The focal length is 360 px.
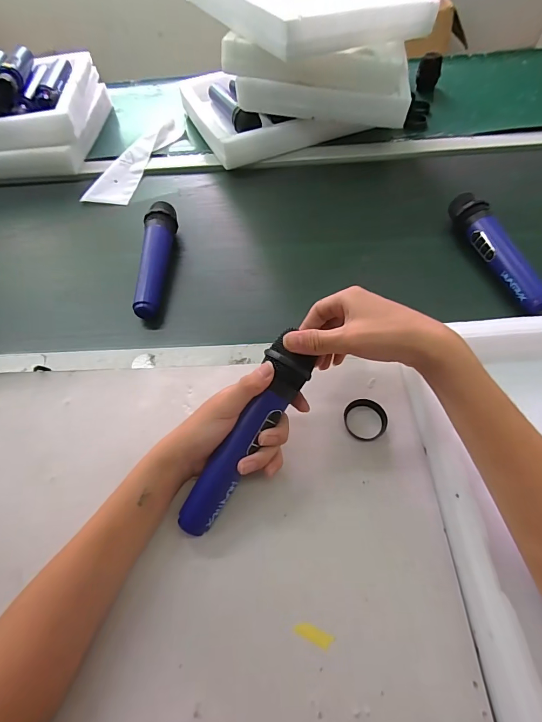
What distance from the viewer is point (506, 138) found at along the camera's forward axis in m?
0.666

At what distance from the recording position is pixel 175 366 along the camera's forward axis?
437 millimetres

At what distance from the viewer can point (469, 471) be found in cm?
31.5

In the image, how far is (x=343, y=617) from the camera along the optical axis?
11.88 inches

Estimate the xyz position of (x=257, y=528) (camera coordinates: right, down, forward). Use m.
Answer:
(-0.012, 0.156, 0.340)

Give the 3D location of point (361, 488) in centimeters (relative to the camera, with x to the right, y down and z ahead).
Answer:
(8.8, 12.4, 35.4)

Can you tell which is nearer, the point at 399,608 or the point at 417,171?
the point at 399,608

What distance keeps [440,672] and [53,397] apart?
0.445 m

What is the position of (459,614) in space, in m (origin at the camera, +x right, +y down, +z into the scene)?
(0.153, 0.206, 0.297)

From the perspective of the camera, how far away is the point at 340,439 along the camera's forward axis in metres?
0.380

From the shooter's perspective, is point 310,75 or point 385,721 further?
point 310,75

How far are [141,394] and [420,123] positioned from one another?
0.723 meters

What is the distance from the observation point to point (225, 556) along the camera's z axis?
332 millimetres

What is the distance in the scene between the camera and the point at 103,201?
2.111 feet

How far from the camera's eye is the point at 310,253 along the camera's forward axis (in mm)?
628

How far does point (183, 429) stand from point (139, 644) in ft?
0.575

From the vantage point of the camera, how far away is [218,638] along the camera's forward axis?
0.301m

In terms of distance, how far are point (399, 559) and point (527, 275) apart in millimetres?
371

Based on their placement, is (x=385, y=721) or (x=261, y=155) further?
(x=261, y=155)

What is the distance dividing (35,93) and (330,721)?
1008mm

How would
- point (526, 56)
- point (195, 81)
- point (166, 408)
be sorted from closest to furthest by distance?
point (166, 408) < point (195, 81) < point (526, 56)

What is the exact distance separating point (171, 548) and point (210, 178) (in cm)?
61.2

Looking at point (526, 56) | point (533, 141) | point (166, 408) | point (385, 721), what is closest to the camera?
point (385, 721)
